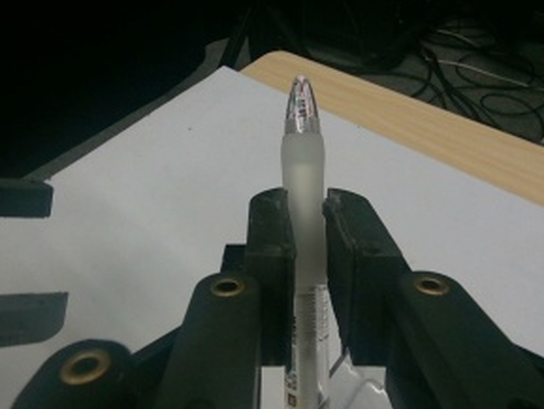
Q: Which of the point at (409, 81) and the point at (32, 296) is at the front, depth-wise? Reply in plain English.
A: I'd say the point at (32, 296).
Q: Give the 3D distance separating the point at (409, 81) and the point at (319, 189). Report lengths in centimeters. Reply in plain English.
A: It's about 152.0 cm.
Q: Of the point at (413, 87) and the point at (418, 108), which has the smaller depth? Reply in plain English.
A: That's the point at (418, 108).
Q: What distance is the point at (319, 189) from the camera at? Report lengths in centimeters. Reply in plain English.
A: Close to 11.5 cm.
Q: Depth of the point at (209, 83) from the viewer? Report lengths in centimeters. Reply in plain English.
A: Roughly 48.7 cm.
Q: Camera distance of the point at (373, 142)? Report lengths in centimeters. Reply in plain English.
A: 39.5 cm or so.
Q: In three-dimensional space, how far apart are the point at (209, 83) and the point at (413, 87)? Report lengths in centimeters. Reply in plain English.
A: Around 116.7 cm.
